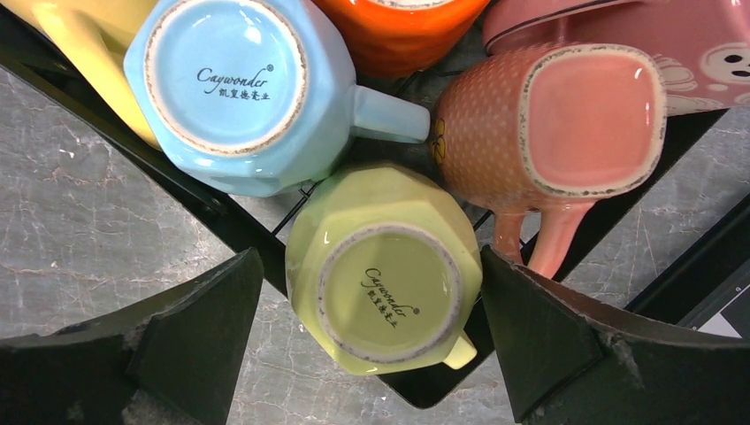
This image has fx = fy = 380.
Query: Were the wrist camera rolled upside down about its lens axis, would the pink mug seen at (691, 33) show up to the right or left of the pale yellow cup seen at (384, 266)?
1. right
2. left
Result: 2
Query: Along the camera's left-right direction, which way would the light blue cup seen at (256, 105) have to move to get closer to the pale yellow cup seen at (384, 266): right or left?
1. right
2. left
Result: 1
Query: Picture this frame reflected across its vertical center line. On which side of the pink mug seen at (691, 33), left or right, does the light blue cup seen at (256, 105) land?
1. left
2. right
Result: 2
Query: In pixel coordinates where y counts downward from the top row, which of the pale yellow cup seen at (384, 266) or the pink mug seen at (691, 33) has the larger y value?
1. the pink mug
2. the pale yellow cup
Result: 2
